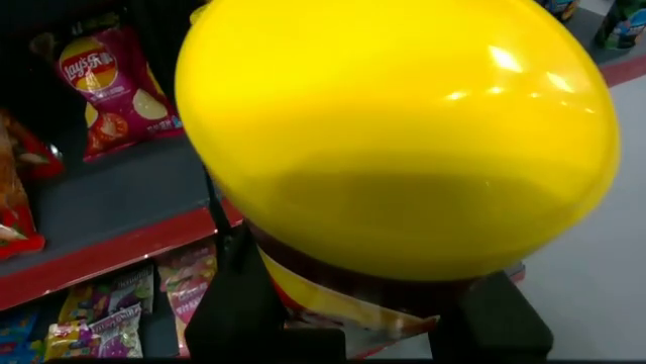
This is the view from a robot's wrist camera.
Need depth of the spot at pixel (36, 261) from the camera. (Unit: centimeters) Its depth is about 40.0 cm.
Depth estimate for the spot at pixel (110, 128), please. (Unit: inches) 19.9 in or so.
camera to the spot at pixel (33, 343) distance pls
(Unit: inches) It's 28.8 in away.
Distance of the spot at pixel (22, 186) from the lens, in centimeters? About 45.1 cm.
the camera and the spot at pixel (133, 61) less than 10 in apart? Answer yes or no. no
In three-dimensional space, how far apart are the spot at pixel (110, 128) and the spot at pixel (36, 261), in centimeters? The distance is about 21.0 cm.
